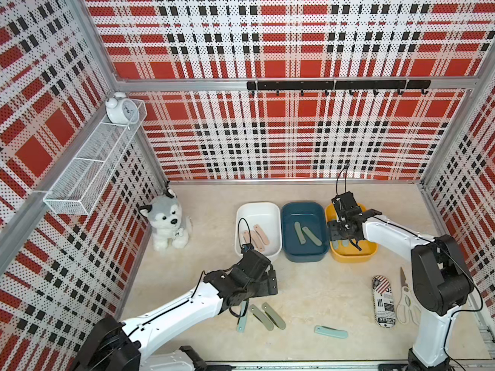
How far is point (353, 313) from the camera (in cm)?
86.8
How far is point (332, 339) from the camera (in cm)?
82.6
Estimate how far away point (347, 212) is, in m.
0.779
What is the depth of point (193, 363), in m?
0.641
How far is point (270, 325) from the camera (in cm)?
84.2
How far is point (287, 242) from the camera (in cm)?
102.4
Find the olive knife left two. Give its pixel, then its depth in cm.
(281, 324), 84.5 cm
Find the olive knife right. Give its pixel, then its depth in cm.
(318, 241), 103.0 cm
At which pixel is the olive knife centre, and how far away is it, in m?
(297, 226), 1.076 m
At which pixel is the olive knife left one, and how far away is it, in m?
(266, 322), 0.852 m
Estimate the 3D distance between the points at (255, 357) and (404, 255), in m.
0.513
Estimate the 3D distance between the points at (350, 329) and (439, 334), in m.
0.305
